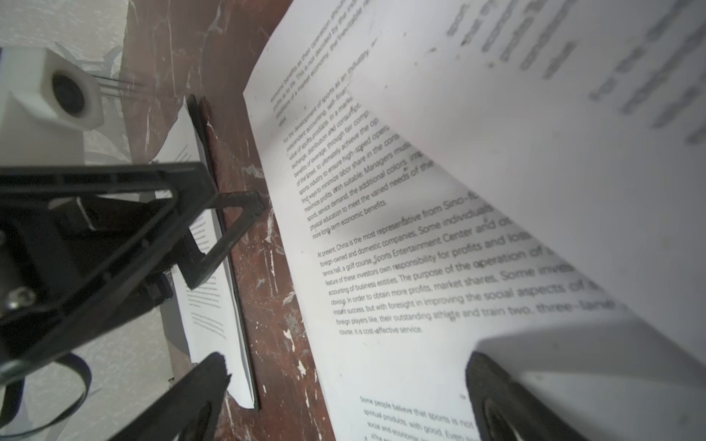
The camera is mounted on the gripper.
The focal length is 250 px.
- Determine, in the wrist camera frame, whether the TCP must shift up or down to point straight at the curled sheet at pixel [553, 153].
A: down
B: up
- B: up
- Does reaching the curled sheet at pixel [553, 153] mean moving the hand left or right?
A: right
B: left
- A: right
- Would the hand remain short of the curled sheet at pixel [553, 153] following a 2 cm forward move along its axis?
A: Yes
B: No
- B: No
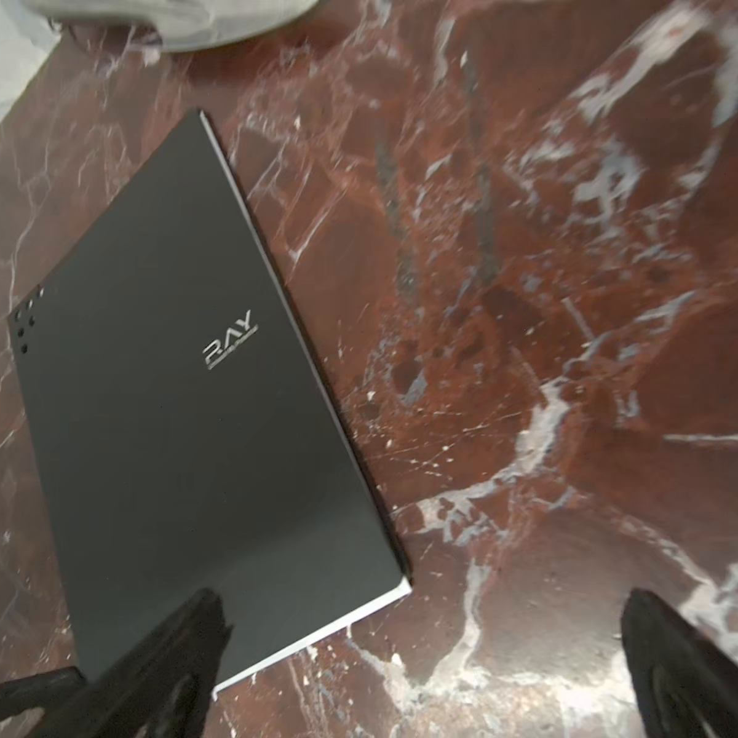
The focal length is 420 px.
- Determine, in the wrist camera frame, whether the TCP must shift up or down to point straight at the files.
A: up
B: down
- B: down
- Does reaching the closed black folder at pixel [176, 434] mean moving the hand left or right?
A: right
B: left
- B: left
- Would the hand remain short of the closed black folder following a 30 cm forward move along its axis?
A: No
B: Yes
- A: No
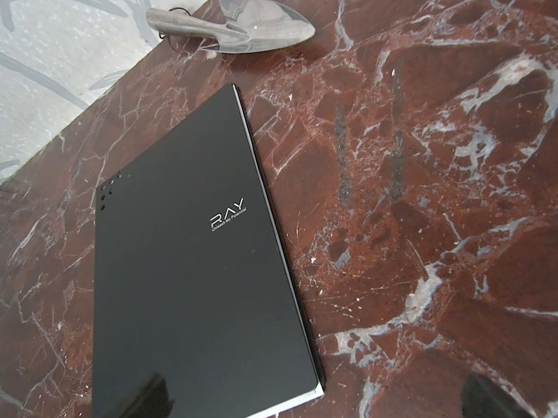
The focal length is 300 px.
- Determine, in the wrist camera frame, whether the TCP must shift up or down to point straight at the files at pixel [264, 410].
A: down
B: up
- A: down
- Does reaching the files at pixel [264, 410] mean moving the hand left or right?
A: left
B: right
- A: left
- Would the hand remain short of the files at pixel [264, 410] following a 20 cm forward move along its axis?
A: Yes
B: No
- B: No
